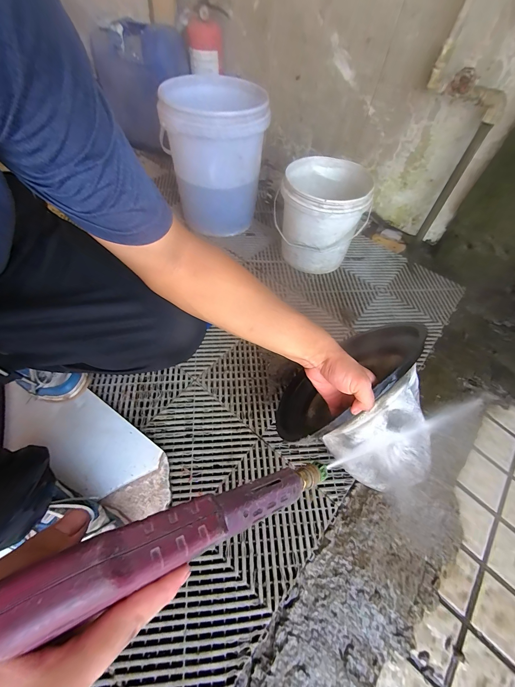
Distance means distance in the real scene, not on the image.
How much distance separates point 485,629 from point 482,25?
1310 millimetres

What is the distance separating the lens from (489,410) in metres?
0.766

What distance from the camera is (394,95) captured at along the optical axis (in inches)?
34.08

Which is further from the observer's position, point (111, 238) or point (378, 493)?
point (378, 493)

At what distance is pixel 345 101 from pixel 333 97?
4.8 cm

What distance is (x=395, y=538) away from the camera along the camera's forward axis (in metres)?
0.559

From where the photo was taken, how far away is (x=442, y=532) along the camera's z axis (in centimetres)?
58.9

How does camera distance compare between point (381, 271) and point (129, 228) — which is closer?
point (129, 228)

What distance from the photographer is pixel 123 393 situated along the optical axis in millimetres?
654

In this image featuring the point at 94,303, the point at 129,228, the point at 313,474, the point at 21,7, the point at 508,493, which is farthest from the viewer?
the point at 508,493

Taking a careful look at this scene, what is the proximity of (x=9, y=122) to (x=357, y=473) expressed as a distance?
2.050 ft

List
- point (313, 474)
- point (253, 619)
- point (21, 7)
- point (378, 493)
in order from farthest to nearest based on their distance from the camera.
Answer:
point (378, 493)
point (253, 619)
point (313, 474)
point (21, 7)

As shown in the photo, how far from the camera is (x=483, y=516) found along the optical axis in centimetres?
62.6

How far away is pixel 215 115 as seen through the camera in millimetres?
695

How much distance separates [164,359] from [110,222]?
199 millimetres

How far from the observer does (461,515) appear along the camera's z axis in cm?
61.7

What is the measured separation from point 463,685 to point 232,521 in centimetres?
64.5

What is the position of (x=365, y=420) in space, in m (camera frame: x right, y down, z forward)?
(0.167, 0.119, 0.440)

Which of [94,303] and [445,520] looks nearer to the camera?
[94,303]

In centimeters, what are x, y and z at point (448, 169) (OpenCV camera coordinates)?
(59.5, -54.1, 89.0)

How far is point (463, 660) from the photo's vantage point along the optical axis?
0.504 meters

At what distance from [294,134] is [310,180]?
1.263 ft

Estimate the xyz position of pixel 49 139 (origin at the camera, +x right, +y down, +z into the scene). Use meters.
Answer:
(-0.147, -0.145, 0.203)
